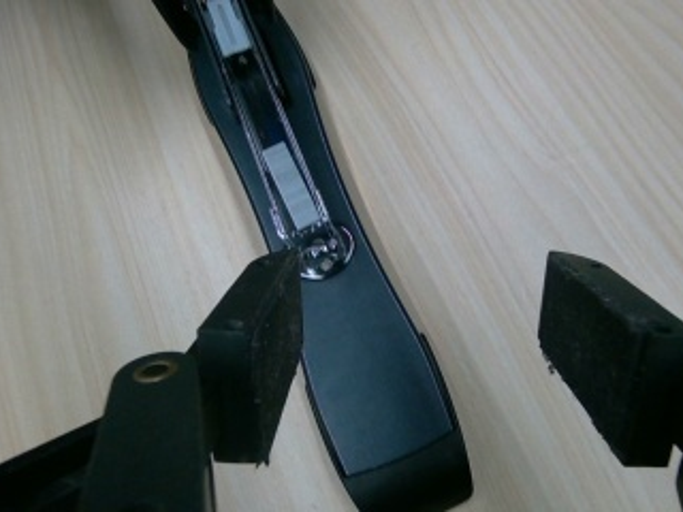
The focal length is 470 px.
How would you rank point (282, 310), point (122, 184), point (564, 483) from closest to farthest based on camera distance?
point (282, 310)
point (564, 483)
point (122, 184)

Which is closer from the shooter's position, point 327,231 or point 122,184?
point 327,231

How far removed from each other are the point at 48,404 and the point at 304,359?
113 mm

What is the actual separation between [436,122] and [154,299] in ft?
0.49

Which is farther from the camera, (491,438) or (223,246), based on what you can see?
(223,246)

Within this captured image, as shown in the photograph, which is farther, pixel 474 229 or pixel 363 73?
pixel 363 73

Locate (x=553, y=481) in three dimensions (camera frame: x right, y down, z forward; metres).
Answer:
(0.080, 0.085, 0.167)

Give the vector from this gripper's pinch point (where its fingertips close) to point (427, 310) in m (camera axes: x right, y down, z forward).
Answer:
(0.018, 0.016, 0.081)

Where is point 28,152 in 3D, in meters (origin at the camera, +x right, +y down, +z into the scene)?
(-0.153, -0.051, 0.241)

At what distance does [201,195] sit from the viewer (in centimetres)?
22.1

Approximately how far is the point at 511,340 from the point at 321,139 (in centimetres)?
11.7

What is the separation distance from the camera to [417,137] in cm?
21.5

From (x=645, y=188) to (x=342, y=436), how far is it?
0.17 m

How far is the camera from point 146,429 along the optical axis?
6.0cm

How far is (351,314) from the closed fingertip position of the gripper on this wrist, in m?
0.07

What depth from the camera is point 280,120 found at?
18.5 cm

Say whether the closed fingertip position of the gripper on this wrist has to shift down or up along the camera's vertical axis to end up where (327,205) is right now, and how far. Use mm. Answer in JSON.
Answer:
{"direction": "up", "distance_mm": 27}

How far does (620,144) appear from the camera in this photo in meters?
0.20

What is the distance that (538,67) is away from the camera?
217 millimetres

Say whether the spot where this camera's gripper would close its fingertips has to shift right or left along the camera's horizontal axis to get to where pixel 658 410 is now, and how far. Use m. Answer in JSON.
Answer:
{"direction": "right", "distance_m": 0.030}

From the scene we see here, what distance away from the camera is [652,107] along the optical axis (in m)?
0.20

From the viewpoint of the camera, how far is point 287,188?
170 millimetres

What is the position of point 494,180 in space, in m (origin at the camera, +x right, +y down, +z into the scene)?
(0.069, -0.034, 0.204)

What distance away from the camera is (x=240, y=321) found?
7.3 cm

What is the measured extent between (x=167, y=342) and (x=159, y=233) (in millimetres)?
50

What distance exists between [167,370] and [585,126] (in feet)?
0.68

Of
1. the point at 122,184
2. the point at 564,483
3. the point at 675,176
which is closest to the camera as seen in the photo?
the point at 564,483
